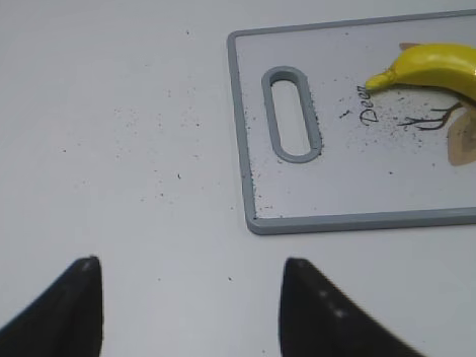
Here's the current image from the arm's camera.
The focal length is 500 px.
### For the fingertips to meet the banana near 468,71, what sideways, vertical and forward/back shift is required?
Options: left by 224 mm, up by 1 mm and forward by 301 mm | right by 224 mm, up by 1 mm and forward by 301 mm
right by 224 mm, up by 1 mm and forward by 301 mm

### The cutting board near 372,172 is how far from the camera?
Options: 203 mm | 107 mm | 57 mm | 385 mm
385 mm

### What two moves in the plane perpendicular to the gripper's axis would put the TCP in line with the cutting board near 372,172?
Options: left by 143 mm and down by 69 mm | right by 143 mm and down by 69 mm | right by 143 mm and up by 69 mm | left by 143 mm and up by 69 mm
right by 143 mm and down by 69 mm

